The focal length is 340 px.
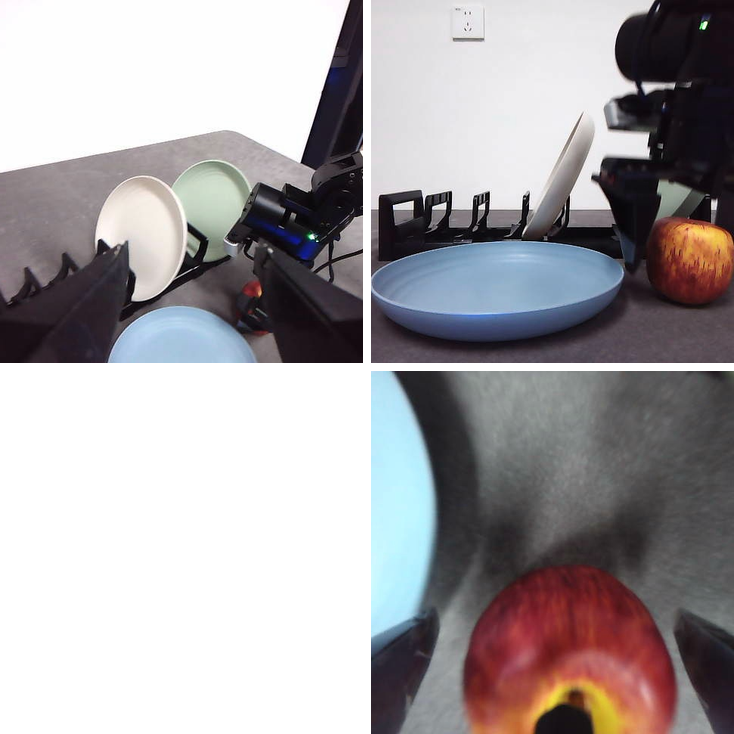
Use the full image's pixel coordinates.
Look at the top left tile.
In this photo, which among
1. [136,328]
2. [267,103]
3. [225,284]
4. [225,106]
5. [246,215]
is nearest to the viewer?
[246,215]

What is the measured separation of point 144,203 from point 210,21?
2.300 feet

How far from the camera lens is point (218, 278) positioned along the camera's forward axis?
24.92 inches

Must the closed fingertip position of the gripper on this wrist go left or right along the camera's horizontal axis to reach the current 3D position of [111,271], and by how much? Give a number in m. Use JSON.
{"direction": "left", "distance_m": 0.027}

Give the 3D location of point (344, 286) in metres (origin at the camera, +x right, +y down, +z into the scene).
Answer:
(0.312, 0.201, 0.650)

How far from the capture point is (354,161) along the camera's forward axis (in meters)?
0.397

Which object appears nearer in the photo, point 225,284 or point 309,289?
point 309,289

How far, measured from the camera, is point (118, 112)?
98.8 centimetres

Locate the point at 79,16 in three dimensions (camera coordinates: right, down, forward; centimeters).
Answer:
(-23.6, -37.9, 80.5)

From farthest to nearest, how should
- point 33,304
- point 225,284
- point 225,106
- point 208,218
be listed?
1. point 225,106
2. point 208,218
3. point 225,284
4. point 33,304

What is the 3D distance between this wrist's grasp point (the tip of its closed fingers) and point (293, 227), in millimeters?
329

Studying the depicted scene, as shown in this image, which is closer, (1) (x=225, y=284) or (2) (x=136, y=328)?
(2) (x=136, y=328)

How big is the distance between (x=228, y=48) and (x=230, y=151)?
335 mm

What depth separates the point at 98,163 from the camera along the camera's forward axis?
3.119 ft

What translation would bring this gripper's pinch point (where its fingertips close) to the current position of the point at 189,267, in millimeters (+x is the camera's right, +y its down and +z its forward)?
(9, 124, 492)

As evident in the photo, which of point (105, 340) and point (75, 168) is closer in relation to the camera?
point (105, 340)

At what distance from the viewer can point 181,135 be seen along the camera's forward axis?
1183mm

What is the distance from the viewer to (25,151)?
2.867 ft

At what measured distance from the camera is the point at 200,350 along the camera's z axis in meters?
0.493

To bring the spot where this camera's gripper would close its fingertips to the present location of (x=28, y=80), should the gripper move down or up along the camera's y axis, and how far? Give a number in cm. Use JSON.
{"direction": "up", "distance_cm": 26.0}

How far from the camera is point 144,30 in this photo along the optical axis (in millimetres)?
918

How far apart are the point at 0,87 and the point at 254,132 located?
38.13 inches

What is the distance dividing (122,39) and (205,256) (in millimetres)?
602

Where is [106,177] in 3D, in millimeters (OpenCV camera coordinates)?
(-192, -11, 895)

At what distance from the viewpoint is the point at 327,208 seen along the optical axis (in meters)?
0.401

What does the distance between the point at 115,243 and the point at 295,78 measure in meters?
1.159

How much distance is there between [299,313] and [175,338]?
0.459m
